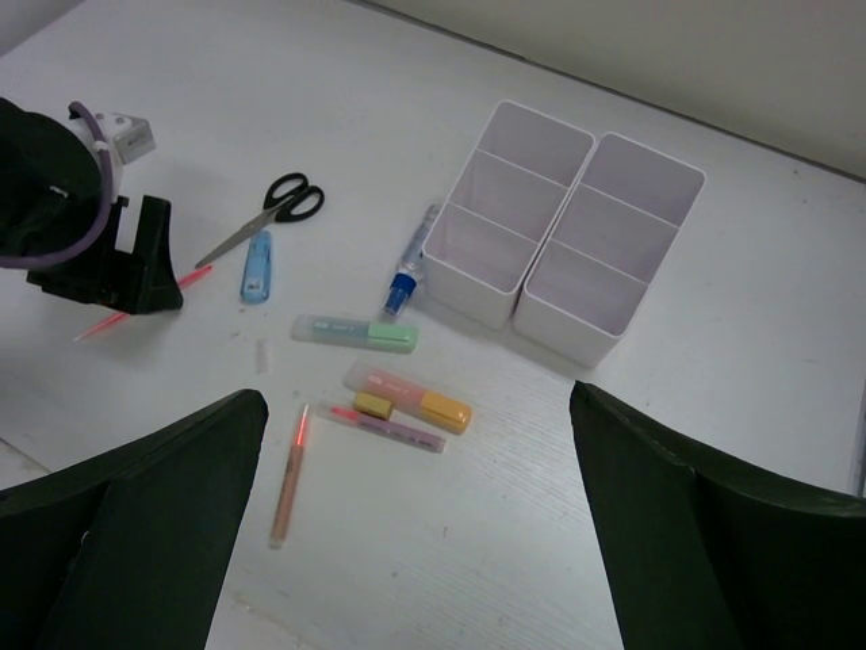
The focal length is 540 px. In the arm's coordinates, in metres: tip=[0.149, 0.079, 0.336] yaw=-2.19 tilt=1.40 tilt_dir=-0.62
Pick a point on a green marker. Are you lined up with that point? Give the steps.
Green marker: at (329, 331)
Where the gripper would land if it went straight down: (426, 555)
Error right in the image ≈ -0.091 m
Error up in the image ≈ 0.195 m
Image right, in the arm's axes = (cos(yaw), sin(yaw)) = (cos(-2.19), sin(-2.19)) = (-0.580, -0.814)
Image up, in the arm's axes = (-sin(yaw), cos(yaw)) = (0.814, -0.580)
Move = error right × image right + error up × image up = -0.091 × (-0.580, -0.814) + 0.195 × (0.814, -0.580) = (0.212, -0.039) m
New position = tip + move = (0.149, 0.079) + (0.212, -0.039) = (0.361, 0.040) m
Length of the move = √(0.212² + (-0.039)²) = 0.216 m
Lined up (within 0.02 m)? 0.216 ≥ 0.02, so no
